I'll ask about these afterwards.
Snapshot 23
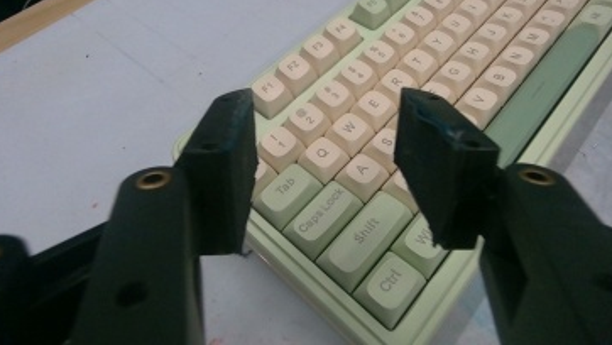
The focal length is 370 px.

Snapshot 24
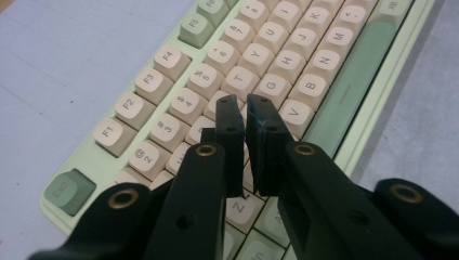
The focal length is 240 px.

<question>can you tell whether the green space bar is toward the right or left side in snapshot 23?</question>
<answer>right</answer>
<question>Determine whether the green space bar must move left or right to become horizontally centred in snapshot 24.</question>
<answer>left</answer>
